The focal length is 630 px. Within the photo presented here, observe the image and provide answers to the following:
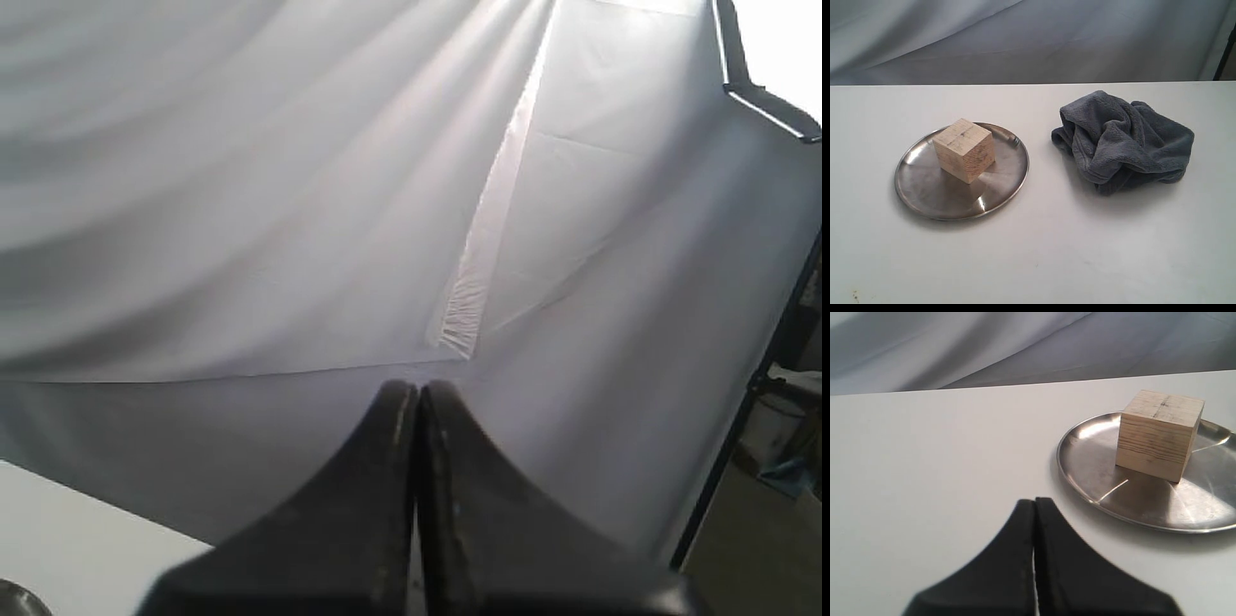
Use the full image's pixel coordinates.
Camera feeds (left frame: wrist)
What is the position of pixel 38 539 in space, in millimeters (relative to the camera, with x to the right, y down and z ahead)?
(-494, 343, 847)

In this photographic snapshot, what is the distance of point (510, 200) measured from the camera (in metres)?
1.149

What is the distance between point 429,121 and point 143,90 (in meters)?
0.552

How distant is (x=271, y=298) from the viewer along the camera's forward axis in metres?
1.281

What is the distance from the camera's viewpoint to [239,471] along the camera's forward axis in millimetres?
1428

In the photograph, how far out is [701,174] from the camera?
1.087 meters

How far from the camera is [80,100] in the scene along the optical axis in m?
1.233

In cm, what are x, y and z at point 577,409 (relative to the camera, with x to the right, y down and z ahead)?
(32.6, 25.1, 124.0)

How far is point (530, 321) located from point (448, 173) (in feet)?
1.068

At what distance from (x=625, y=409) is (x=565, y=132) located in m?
0.537

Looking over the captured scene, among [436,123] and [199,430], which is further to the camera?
[199,430]

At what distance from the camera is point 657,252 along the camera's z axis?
1.135m

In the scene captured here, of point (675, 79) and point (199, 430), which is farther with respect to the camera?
point (199, 430)

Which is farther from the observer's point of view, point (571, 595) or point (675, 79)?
point (675, 79)

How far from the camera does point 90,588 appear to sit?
2.624 feet

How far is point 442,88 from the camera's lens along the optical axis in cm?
110.0

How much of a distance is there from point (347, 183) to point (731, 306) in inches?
28.51

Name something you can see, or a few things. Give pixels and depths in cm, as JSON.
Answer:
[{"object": "dark stand", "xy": [759, 383], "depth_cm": 112.0}]
